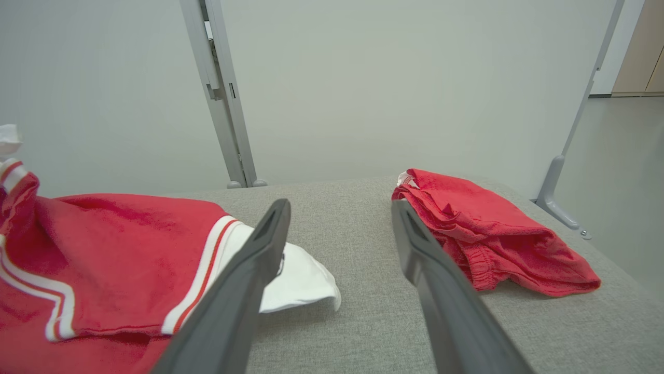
Query: Along the viewing direction, how far away is point (272, 51)?
Result: about 23.1 inches
Query: Taking point (312, 289) as the closer one, how much farther is point (502, 71)?
Result: about 17.7 inches
Query: Between the frame leg at (549, 184) and the metal post at (219, 99), how far is it?
Result: about 41.1 inches
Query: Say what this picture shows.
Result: Two dark gripper fingers reach over a grey surface with red fabric items lying on either side, in front of a pale panel.
Query: From this vantage point, how far off is the frame leg at (549, 184)?
Result: about 32.6 inches
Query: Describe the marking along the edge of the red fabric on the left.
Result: It has white bands with a thin red stripe running through them.
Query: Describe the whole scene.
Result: A grey, fabric-like surface holds a red and white garment-like cloth on the left and a crumpled red cloth on the right. Two dark gripper fingers extend in from the bottom of the view. Behind the surface stands a plain pale panel with grey metal posts, and a bit of floor and a wood-toned panel show at the far right.
